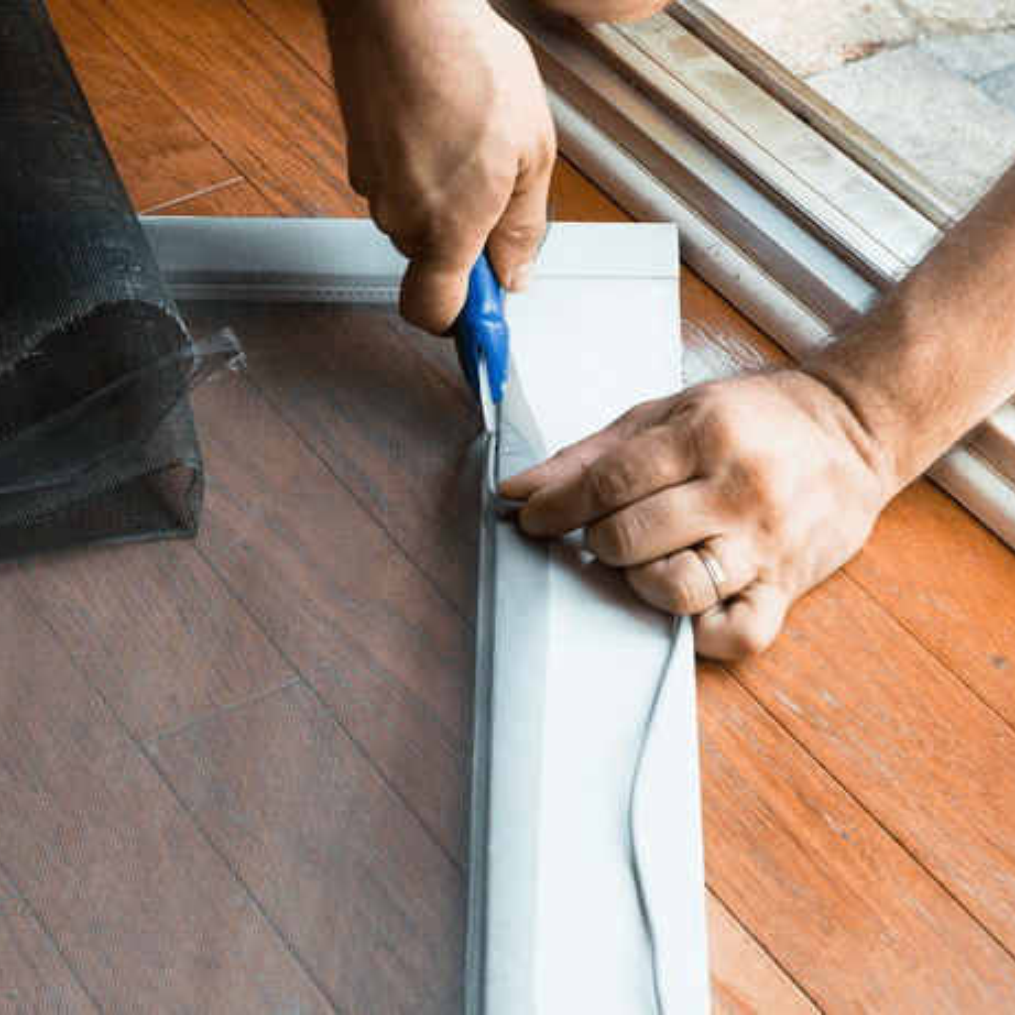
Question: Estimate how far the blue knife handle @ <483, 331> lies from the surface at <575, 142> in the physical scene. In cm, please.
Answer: 26cm

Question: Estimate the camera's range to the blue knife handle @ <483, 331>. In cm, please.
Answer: Its depth is about 83cm.

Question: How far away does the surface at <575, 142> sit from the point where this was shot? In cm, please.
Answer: It's roughly 103cm from the lens.

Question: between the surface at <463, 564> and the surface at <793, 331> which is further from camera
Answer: The farther one is the surface at <793, 331>.

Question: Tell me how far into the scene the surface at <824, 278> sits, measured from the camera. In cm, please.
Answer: Depth: 92cm.

